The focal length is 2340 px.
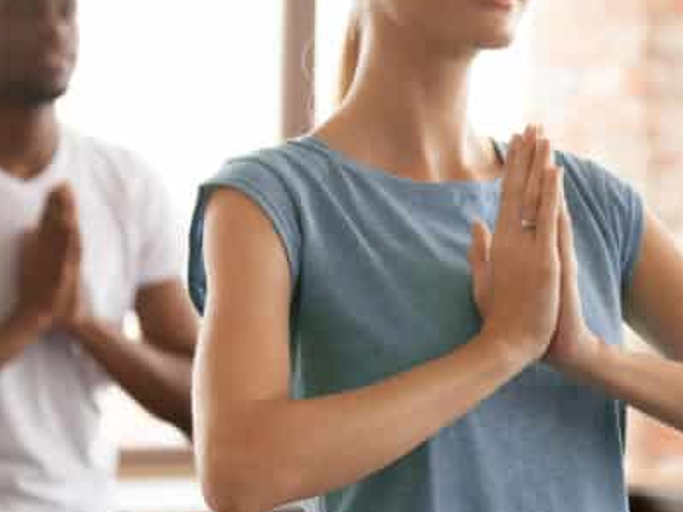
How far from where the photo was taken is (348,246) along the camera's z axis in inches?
63.9

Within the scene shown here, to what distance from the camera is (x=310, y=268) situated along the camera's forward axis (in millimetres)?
1616

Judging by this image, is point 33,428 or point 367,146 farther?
point 33,428

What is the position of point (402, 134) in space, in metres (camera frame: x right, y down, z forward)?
(0.04, -0.09, 1.70)

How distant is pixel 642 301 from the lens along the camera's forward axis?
176cm

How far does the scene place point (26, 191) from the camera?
3.24 meters

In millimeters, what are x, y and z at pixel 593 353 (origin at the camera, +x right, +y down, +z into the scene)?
(172, 66, 1592)

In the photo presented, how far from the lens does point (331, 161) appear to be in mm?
1672

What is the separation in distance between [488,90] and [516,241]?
185 inches

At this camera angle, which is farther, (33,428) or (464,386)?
(33,428)

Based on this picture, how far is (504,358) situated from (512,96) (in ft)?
15.6

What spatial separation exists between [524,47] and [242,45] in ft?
2.45

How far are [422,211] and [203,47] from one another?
4479mm

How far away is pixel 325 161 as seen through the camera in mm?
1670

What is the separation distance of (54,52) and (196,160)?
2.83m

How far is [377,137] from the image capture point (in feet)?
5.55

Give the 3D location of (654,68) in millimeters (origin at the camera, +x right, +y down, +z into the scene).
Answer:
(784, -470, 5840)

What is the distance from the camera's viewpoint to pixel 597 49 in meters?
5.90

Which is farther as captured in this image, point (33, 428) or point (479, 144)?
point (33, 428)

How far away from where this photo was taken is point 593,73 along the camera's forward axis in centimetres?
591

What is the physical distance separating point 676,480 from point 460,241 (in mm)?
4112
